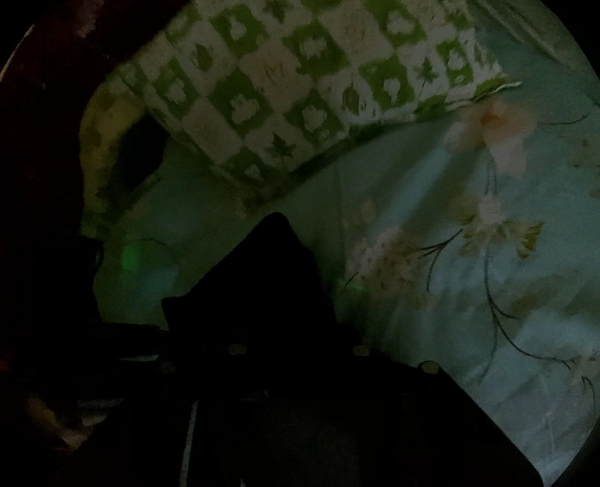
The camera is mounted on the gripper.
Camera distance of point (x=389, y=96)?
About 13.3 cm from the camera.

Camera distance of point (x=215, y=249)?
About 21.6 cm from the camera.

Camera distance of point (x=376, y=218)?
About 14.6 cm from the camera.

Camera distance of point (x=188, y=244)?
About 23.1 cm from the camera.

